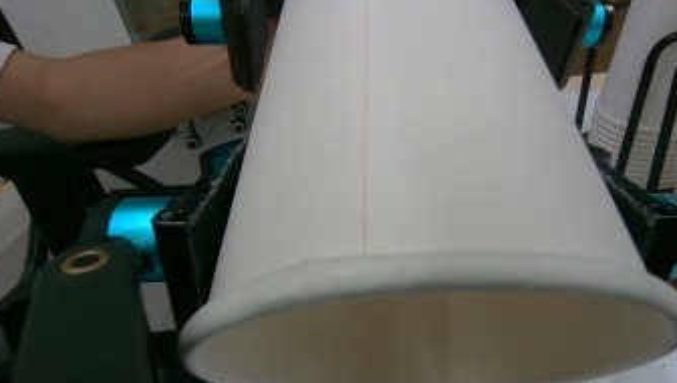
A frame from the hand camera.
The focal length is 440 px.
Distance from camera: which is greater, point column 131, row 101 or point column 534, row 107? point column 131, row 101
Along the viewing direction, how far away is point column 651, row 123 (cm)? approximately 28.7 centimetres
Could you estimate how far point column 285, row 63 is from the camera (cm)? approximately 9.1 centimetres
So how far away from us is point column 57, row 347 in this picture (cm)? approximately 5.6 centimetres
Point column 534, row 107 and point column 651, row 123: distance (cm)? approximately 28.1 centimetres
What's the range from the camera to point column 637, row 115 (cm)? approximately 28.4 centimetres
